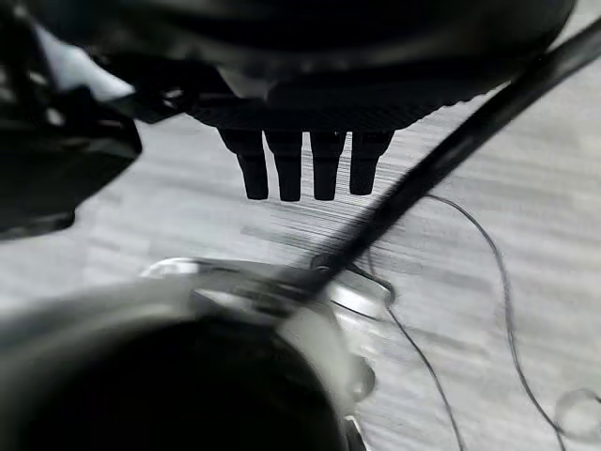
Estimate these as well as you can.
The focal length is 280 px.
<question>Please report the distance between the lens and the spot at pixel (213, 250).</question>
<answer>Approximately 0.814 meters.</answer>
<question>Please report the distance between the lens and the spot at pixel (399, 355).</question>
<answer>Approximately 0.696 meters.</answer>
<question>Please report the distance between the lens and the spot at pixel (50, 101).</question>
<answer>Approximately 0.067 meters.</answer>
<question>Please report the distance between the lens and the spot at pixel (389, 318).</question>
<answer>Approximately 0.699 meters.</answer>
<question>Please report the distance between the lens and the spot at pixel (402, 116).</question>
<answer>Approximately 0.070 meters.</answer>
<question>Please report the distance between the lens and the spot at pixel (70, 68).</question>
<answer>Approximately 0.063 meters.</answer>
